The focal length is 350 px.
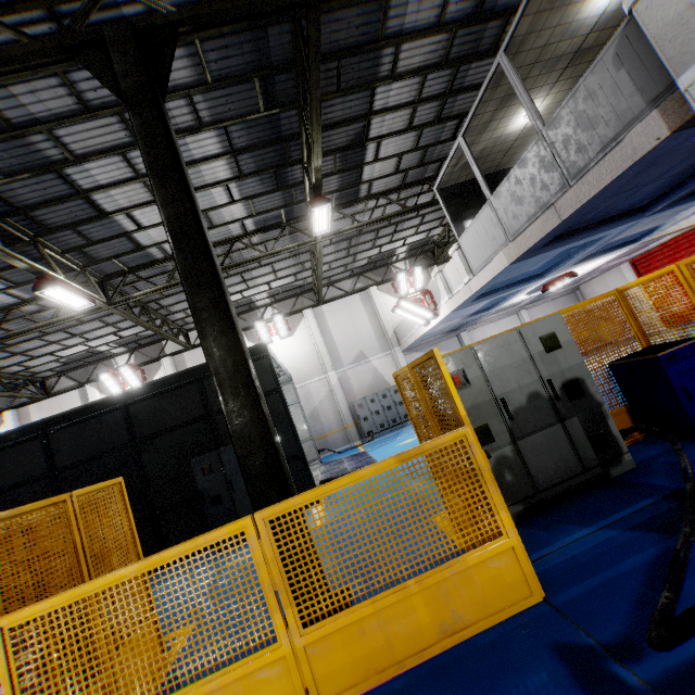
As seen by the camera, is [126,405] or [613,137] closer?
[613,137]

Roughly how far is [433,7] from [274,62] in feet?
11.8

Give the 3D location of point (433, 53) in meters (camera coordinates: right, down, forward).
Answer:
(2.10, -7.13, 8.44)

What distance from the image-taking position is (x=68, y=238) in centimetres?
977

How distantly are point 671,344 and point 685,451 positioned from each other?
1.42m

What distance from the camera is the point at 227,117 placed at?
8039 mm

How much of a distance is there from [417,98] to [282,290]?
11.6 metres

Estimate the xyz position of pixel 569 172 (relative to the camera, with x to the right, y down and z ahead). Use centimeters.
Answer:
(387, -305, 605)

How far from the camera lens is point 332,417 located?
1902 centimetres

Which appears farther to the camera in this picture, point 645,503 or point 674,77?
point 674,77

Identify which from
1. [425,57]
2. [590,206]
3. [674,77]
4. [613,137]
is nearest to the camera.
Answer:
[674,77]

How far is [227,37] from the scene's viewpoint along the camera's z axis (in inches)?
255

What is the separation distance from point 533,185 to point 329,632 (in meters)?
7.86

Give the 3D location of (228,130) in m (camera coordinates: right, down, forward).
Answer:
(-2.87, -5.22, 8.38)

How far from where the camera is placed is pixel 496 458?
4.34 meters

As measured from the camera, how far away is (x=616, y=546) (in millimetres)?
3152

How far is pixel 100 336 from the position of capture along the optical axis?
53.3 feet

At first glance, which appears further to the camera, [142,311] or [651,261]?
[651,261]

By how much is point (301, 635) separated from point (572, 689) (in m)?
1.83

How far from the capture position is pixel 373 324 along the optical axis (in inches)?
795

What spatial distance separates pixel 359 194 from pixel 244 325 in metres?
10.2

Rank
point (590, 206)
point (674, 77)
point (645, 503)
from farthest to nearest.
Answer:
point (590, 206) → point (674, 77) → point (645, 503)

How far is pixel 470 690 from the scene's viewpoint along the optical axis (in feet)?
7.62
